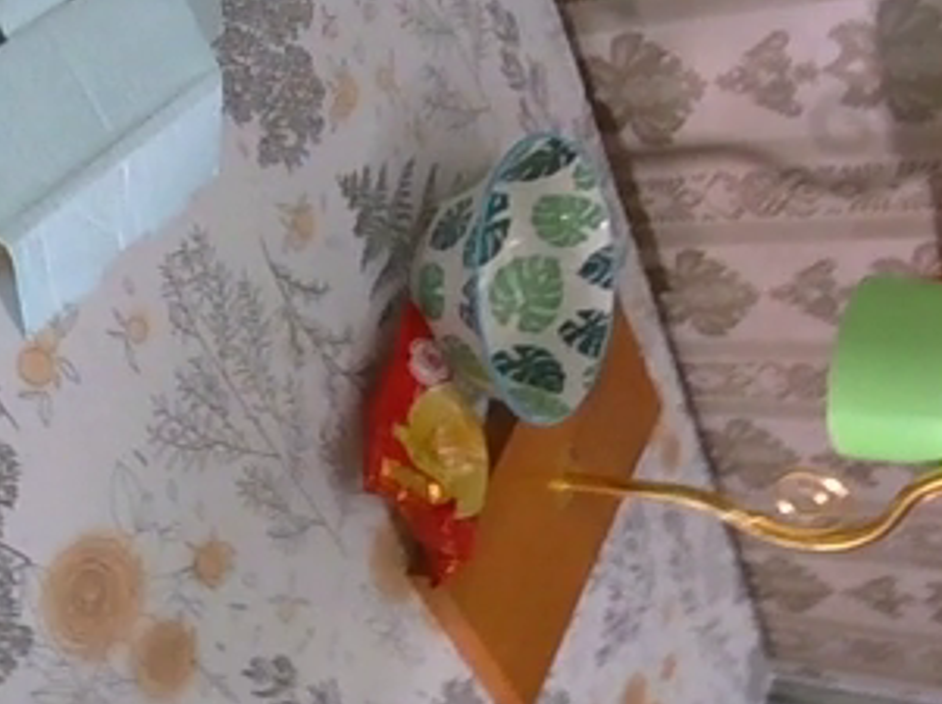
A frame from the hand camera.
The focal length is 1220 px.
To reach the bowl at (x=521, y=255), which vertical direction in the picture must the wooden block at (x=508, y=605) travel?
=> up
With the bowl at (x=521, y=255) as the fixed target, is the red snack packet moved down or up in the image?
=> up
